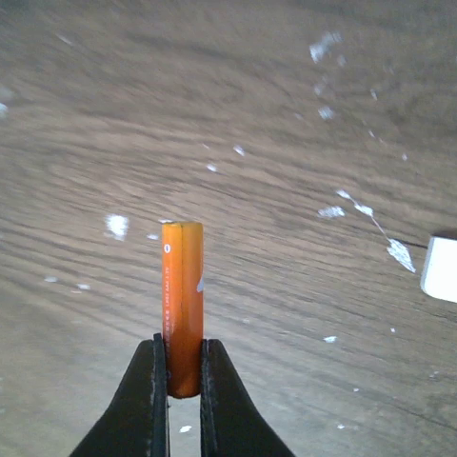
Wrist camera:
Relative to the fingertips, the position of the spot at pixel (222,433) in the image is lower.
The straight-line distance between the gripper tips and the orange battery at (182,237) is 33 mm.
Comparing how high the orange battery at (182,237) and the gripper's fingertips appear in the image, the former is higher.
